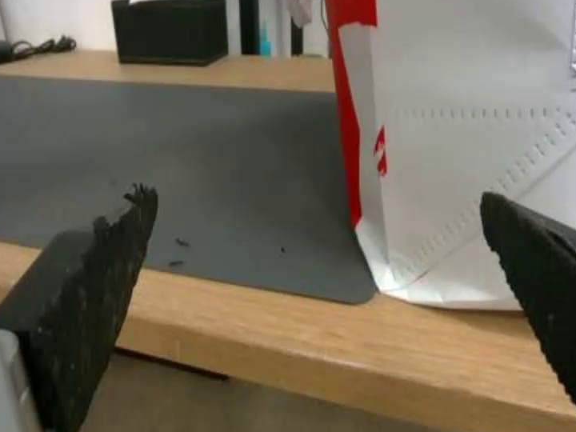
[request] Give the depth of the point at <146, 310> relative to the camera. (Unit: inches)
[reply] Depth: 10.7 inches.
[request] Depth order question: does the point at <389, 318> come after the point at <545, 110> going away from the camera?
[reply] Yes.
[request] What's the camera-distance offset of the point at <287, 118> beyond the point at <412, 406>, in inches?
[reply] Depth difference is 11.4 inches.
